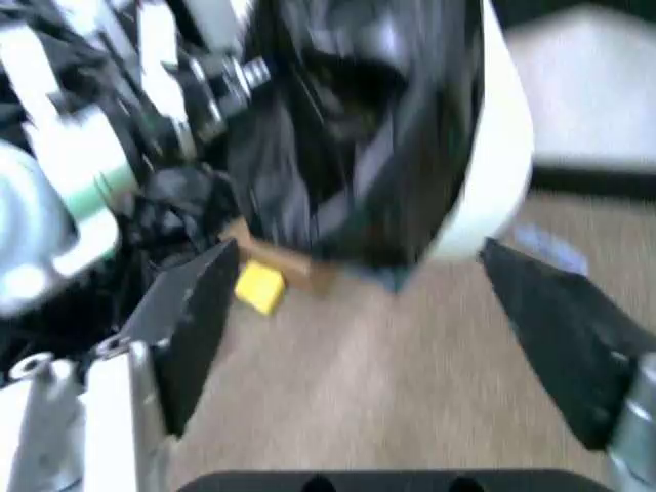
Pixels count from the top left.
Operator: Find the real distance, not the image one, between the surface at (165, 202) and the surface at (577, 141). Answer in cm. A rough figure will do. Leave out the unit.
Robot: 79
Operator: camera to the surface at (327, 312) distance pls
Answer in cm. A rough figure will do. Leave out the unit.
Robot: 63
Operator: Straight-line distance, the surface at (638, 244) to the surface at (631, 123)? Answer in cm. A rough figure will do. Leave out the unit.
Robot: 12
